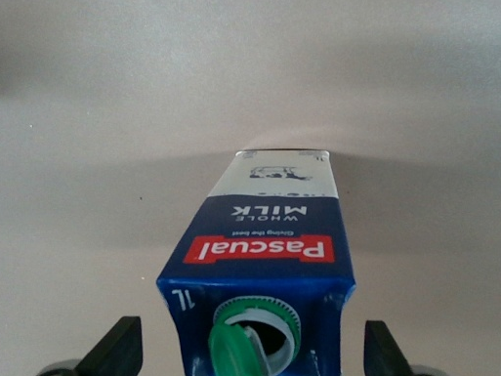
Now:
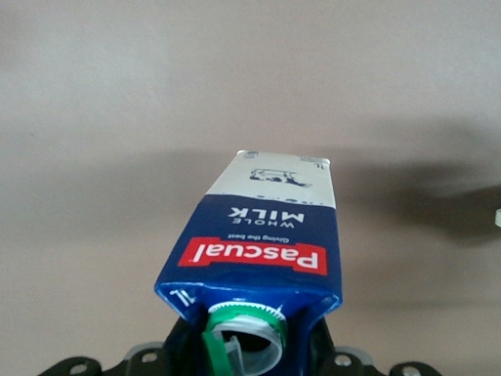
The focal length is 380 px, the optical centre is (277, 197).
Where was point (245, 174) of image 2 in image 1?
moved
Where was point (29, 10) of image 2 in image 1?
[145, 9]
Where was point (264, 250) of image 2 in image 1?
moved
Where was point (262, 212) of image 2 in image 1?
moved
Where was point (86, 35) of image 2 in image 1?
[234, 50]
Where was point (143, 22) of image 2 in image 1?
[331, 29]
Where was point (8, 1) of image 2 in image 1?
out of view
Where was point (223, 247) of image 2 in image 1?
moved
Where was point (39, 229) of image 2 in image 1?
[146, 319]
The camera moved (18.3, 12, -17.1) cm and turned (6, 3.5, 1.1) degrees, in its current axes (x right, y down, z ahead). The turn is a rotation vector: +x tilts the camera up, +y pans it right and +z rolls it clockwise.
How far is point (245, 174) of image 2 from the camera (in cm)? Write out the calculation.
Same point in image 1: it moved, so can't triangulate
Estimated depth ~ 23.2 cm
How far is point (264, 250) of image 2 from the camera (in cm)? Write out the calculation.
Same point in image 1: it moved, so can't triangulate
Estimated depth ~ 15.5 cm
